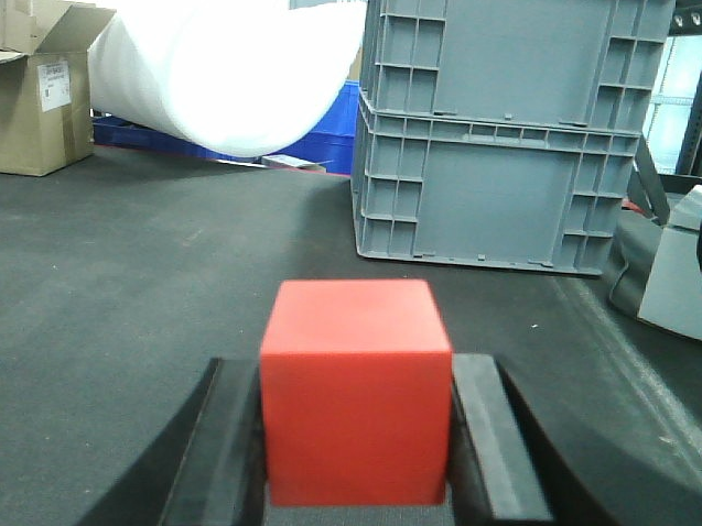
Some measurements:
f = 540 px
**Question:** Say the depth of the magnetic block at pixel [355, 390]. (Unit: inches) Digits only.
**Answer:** 3.6

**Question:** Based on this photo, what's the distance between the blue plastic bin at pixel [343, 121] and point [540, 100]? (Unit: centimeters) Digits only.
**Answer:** 95.0

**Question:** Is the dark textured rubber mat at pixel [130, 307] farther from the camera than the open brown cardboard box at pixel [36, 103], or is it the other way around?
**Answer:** open brown cardboard box

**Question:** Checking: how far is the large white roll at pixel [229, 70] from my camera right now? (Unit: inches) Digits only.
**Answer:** 48.3

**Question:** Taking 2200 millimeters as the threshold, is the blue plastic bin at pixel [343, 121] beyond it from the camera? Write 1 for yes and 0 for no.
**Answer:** 0

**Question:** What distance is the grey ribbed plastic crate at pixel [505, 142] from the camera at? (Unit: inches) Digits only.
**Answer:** 32.4

